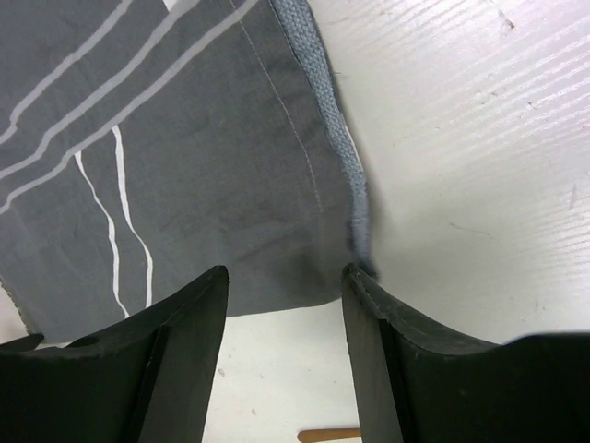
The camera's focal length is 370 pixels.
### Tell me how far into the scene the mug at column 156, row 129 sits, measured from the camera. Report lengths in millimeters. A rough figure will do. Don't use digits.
not in frame

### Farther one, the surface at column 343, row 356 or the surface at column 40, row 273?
the surface at column 40, row 273

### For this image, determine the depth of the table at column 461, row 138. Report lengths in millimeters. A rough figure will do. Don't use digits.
one hundred seventy-one millimetres

